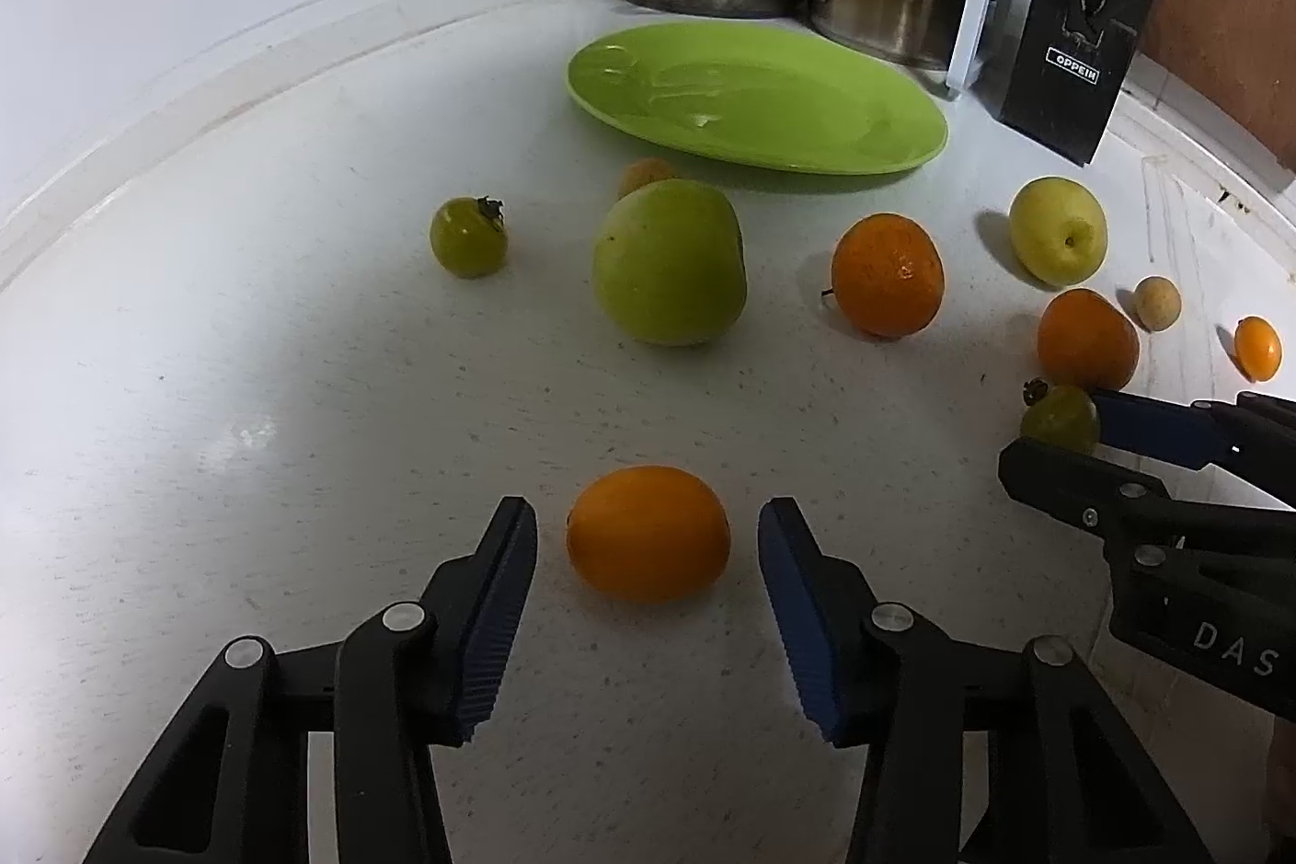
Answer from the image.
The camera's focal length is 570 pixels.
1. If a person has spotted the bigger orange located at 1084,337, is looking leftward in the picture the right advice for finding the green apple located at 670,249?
Yes.
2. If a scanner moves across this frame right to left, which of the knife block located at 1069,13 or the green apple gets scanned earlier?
The knife block.
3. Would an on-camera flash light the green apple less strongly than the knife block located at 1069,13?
No.
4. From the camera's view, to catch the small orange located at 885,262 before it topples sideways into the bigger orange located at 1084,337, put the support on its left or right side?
Right.
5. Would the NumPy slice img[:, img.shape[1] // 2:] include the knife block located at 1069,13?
Yes.
